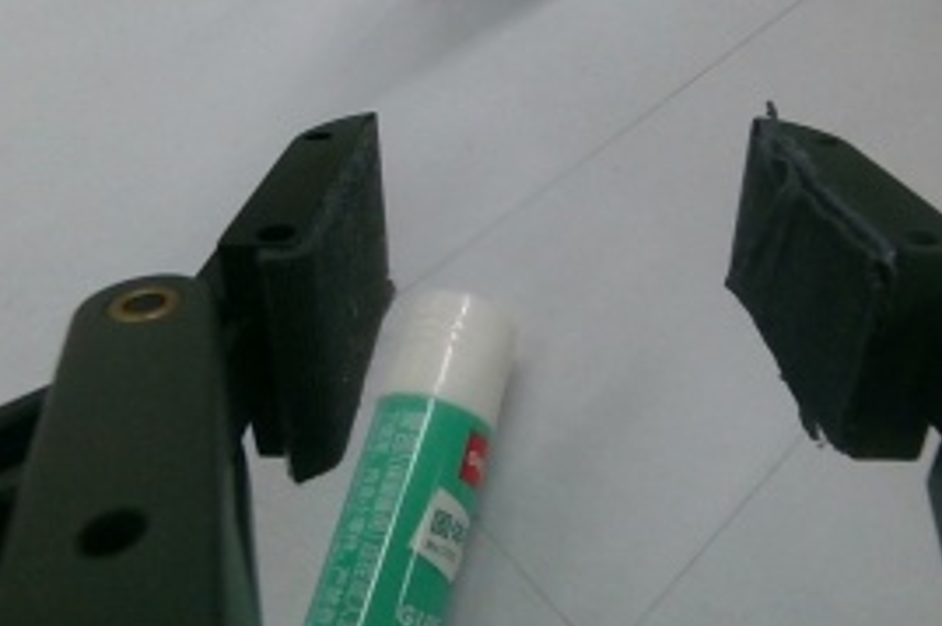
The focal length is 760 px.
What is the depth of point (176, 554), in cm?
5.1
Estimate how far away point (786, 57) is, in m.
0.25
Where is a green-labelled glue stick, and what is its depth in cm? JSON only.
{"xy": [372, 624], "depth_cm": 13.0}
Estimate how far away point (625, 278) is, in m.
0.20
